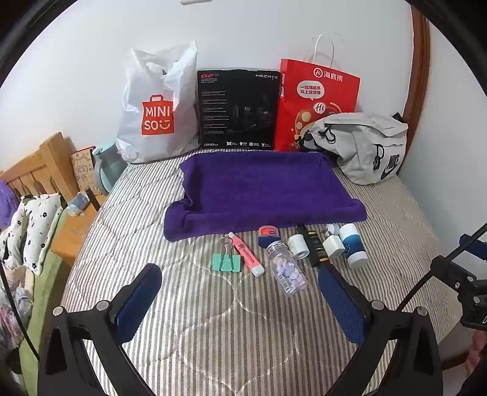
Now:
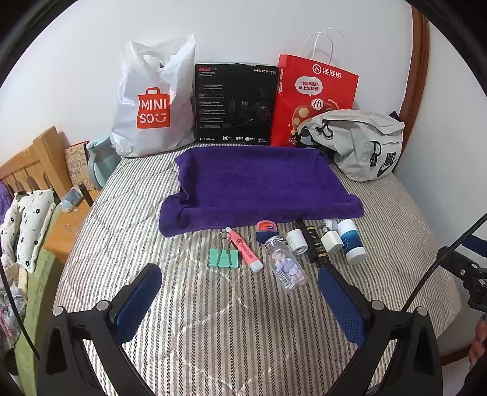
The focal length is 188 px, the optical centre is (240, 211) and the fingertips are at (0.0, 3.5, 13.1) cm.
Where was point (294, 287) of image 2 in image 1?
[295, 291]
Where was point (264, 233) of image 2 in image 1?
[266, 238]
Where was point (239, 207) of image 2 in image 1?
[242, 212]
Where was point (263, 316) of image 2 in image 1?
[263, 319]
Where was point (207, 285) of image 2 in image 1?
[210, 289]
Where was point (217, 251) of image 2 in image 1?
[220, 255]
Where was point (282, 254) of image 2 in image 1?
[283, 259]
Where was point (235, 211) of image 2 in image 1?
[238, 217]
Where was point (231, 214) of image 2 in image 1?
[234, 220]
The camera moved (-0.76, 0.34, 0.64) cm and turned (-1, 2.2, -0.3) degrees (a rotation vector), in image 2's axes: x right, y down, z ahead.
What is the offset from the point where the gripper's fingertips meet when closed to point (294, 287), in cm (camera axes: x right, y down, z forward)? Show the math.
In image 1: (295, 291)
Lens distortion: small
Without the rotation = (295, 291) rotated by (1, -2.2, 0.3) degrees = (286, 287)
Parallax in x = 286 − 294 = -8 px, too small to triangulate
Depth ≈ 22.9 cm
Right of the camera ≈ 7.3 cm
Down from the camera ≈ 10.2 cm
From the fingertips = (right, down, depth) − fingertips = (7.3, 10.2, 22.9) − (0.0, 3.5, 13.1) = (7.3, 6.7, 9.8) cm
Between the fingers? no
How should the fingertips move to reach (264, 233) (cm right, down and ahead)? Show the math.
In image 1: (266, 238)
Lens distortion: small
Without the rotation = (266, 238) rotated by (1, -2.2, 0.3) degrees = (258, 235)
Parallax in x = 258 − 264 = -6 px, too small to triangulate
Depth ≈ 28.7 cm
Right of the camera = (x − centre x) × depth ÷ focal length = (264 − 240) × 28.7 ÷ 188 = 3.7 cm
Down from the camera = (y − centre y) × depth ÷ focal length = (233 − 211) × 28.7 ÷ 188 = 3.4 cm
From the fingertips = (right, down, depth) − fingertips = (3.7, 3.4, 28.7) − (0.0, 3.5, 13.1) = (3.7, -0.1, 15.6) cm
Between the fingers? no
